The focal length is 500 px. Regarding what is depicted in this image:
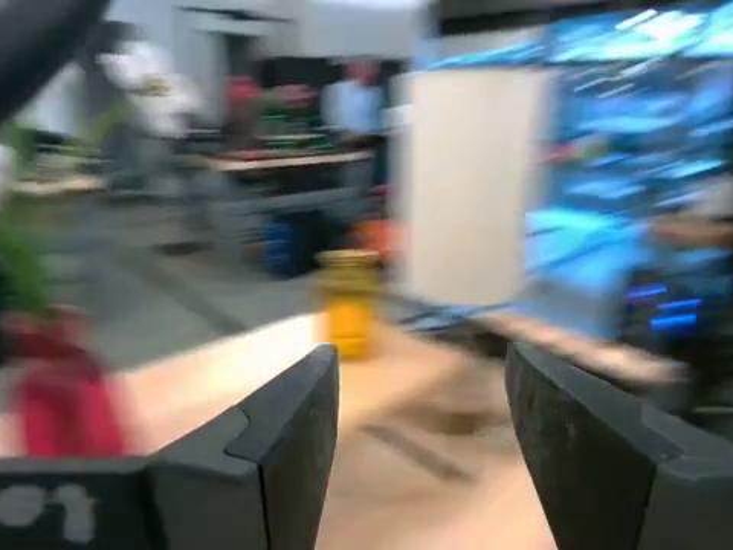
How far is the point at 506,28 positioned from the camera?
4.855 m

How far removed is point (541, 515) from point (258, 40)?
436.2 cm

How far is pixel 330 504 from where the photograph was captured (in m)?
0.489

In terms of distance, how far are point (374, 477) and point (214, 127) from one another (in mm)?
3611

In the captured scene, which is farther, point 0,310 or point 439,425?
point 0,310

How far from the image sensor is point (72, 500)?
1.38 inches

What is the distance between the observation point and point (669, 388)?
59.5cm

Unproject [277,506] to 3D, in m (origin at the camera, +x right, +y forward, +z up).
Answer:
(-0.012, 0.064, -0.030)

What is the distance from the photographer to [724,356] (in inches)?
20.31

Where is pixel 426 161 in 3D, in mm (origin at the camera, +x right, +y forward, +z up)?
(64, 520, 120)

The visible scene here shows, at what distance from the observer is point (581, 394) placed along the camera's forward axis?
76 millimetres

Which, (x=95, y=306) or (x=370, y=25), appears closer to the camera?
(x=95, y=306)

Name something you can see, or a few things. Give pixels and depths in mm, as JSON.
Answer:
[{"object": "shelf", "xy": [272, 344], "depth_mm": 501}]

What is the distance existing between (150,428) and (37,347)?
4.26 inches

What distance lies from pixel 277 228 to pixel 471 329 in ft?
9.275

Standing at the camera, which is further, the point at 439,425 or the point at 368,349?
the point at 439,425

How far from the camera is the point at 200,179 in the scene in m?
3.818

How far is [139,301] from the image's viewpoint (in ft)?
10.433
